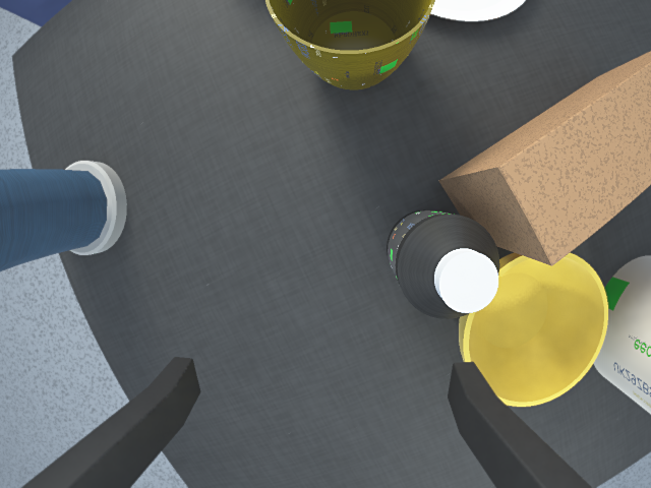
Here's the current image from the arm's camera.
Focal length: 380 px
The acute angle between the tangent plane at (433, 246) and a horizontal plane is 56 degrees.
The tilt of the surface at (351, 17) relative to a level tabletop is 0 degrees.
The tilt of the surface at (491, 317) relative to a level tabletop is 0 degrees.
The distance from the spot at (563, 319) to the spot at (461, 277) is 19 centimeters.
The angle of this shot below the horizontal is 82 degrees.
